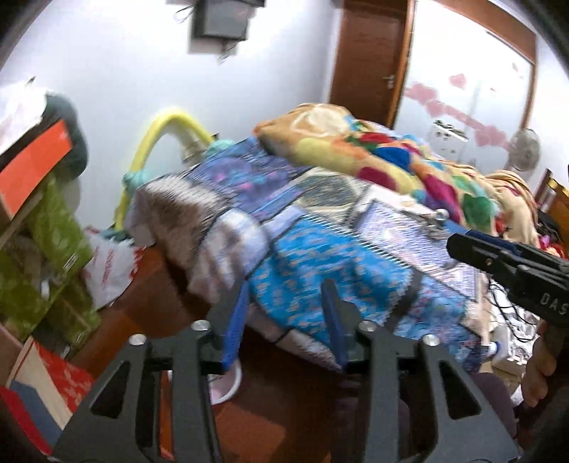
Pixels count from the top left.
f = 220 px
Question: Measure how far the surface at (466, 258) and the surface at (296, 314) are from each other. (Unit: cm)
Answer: 29.5 cm

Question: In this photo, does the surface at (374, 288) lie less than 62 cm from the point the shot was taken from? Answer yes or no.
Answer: yes

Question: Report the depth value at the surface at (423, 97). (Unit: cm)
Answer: 155.1 cm

